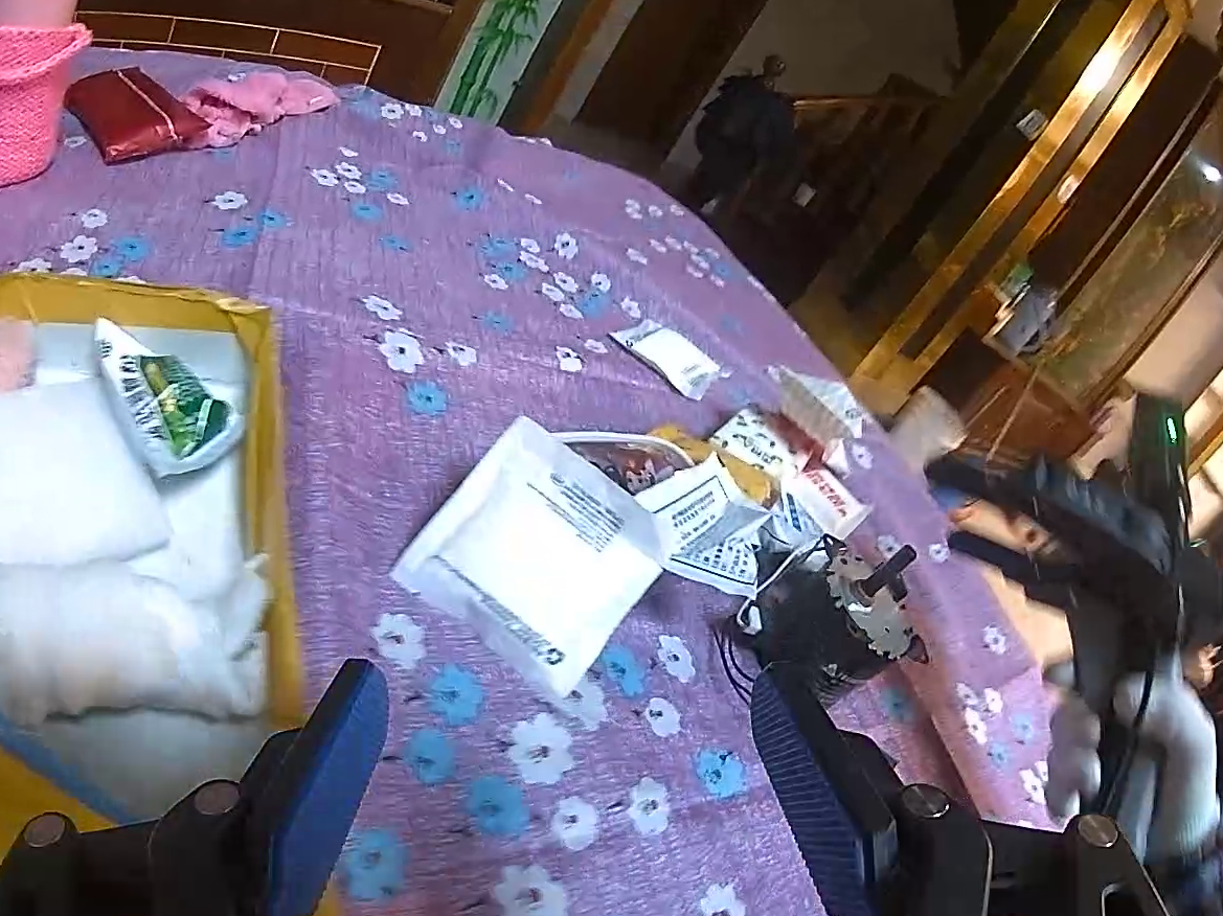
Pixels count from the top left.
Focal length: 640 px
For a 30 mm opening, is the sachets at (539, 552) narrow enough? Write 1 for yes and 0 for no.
0
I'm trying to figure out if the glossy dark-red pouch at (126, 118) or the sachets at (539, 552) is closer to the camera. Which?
Going with the sachets.
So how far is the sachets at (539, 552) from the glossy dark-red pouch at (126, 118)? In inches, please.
Around 17.1 in.
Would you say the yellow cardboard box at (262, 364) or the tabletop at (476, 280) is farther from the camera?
I think the tabletop.
